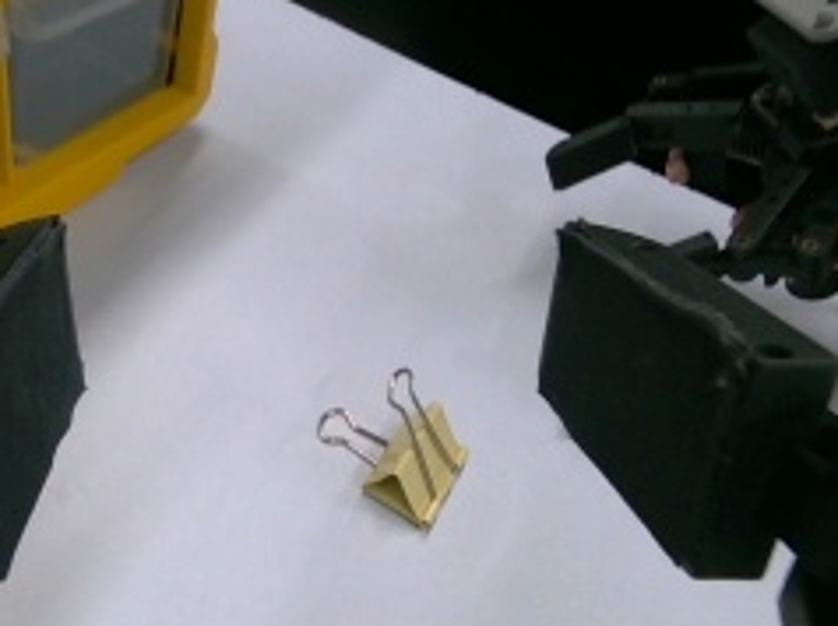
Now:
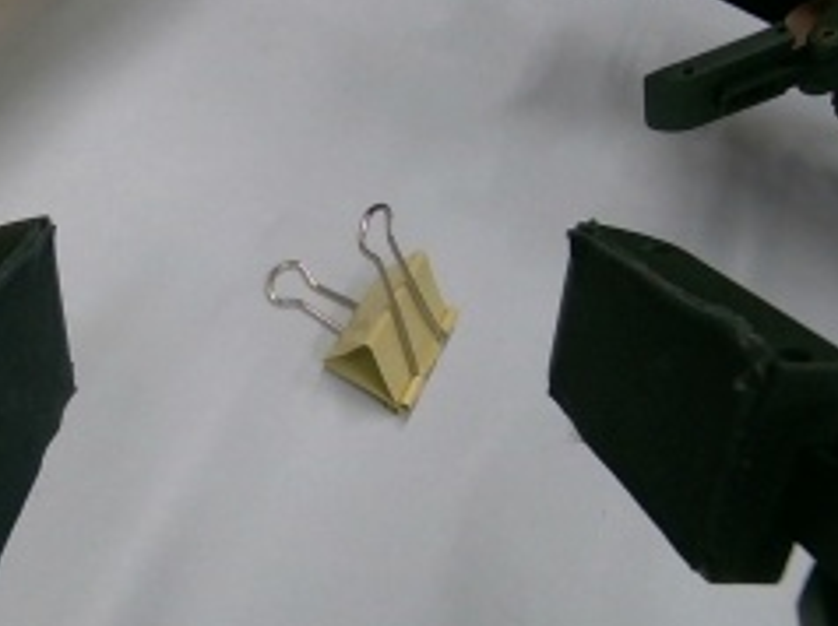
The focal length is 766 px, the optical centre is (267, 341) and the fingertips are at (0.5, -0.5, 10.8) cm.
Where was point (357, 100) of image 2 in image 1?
[387, 281]
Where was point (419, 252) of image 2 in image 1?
[436, 403]
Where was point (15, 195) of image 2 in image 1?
[128, 356]
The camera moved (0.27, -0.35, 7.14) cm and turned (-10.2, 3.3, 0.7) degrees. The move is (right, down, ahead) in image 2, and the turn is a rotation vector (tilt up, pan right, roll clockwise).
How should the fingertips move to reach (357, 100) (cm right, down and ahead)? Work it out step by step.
In image 1: (387, 281)
Lens distortion: small
With the camera's turn undone = (387, 281) rotated by (10.2, -3.3, -0.7) degrees = (343, 140)
Shift in y = 140 - 100 = 40 px
Pixels from centre = 140 - 341 = -201 px
Depth = (focal length · move down - pixels from centre · move ahead) / shift = (766 · (-0.35) - (-201) · 7.14) / 40 = (-268.1 - (-1435.14)) / 40 = 1167.04 / 40 = 29.2 cm
Right of the camera = (x - centre x) · depth / focal length = (357 - 267) · 29.2 / 766 = 3.4 cm
Down from the camera = (y - centre y) · depth / focal length = (100 - 341) · 29.2 / 766 = -9.2 cm
Offset = (right, down, depth) - fingertips = (3.4, -9.2, 29.2) - (0.5, -0.5, 10.8) = (2.9, -8.7, 18.4) cm
Would closing now pinch that exact spot? no
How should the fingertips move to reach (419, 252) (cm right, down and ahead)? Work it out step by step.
In image 1: (436, 403)
Lens distortion: small
With the camera's turn undone = (436, 403) rotated by (10.2, -3.3, -0.7) degrees = (390, 265)
Shift in x = 390 - 419 = -29 px
Pixels from centre = 390 - 267 = 123 px
Depth = (focal length · move right - pixels from centre · move ahead) / shift = (766 · 0.27 - 123 · 7.14) / (-29) = (206.82 - 878.22) / (-29) = -671.4 / (-29) = 23.2 cm
Right of the camera = (x - centre x) · depth / focal length = (419 - 267) · 23.2 / 766 = 4.6 cm
Down from the camera = (y - centre y) · depth / focal length = (252 - 341) · 23.2 / 766 = -2.7 cm
Offset = (right, down, depth) - fingertips = (4.6, -2.7, 23.2) - (0.5, -0.5, 10.8) = (4.1, -2.2, 12.4) cm
Would closing now pinch that exact spot? no
